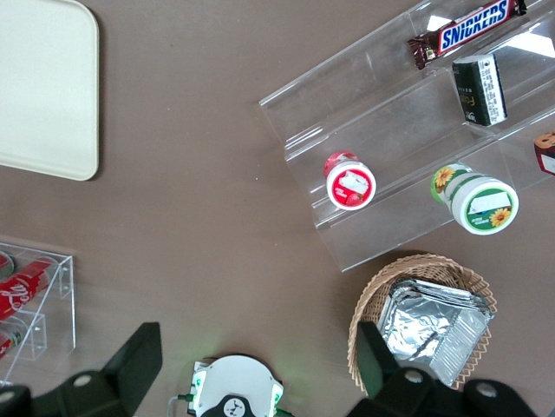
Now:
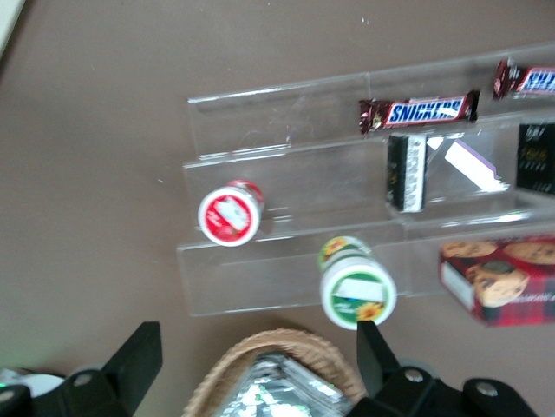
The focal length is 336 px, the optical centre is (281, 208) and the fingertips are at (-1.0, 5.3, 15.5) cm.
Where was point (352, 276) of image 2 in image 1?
[478, 195]
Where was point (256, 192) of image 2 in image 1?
[354, 158]
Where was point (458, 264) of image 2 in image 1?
out of view
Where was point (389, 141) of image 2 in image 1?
[455, 69]
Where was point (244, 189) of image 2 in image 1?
[351, 160]
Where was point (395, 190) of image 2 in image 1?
[477, 110]
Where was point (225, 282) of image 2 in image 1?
[361, 237]
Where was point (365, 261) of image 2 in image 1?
[485, 180]
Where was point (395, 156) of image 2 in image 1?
[467, 82]
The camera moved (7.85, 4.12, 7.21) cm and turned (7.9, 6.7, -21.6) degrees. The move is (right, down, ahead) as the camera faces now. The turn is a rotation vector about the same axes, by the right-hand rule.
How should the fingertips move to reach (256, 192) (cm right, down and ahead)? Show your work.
Same point in image 1: (354, 158)
Lens distortion: small
Without the rotation = (354, 158) rotated by (-7.9, -6.7, 21.6) degrees = (319, 226)
Shift in x = 319 - 256 = 63 px
Pixels from centre = 319 - 281 = 38 px
Depth = (focal length · move right - pixels from centre · move ahead) / shift = (336 · 7.85 - 38 · 7.21) / 63 = (2637.6 - 273.98) / 63 = 2363.62 / 63 = 37.5 cm
Right of the camera = (x - centre x) · depth / focal length = (256 - 281) · 37.5 / 336 = -2.8 cm
Down from the camera = (y - centre y) · depth / focal length = (192 - 208) · 37.5 / 336 = -1.8 cm
Offset = (right, down, depth) - fingertips = (-2.8, -1.8, 37.5) - (-1.0, 5.3, 15.5) = (-1.8, -7.1, 22.0) cm
Would closing now pinch that exact spot? no
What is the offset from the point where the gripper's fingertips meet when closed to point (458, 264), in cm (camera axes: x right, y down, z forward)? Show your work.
Same point in image 1: out of view, so can't triangulate
Estimated depth ≈ 28.7 cm
Right of the camera ≈ 15.3 cm
Down from the camera ≈ 4.8 cm
Offset = (right, down, depth) - fingertips = (15.3, 4.8, 28.7) - (-1.0, 5.3, 15.5) = (16.3, -0.5, 13.2) cm
Would closing now pinch that exact spot? no
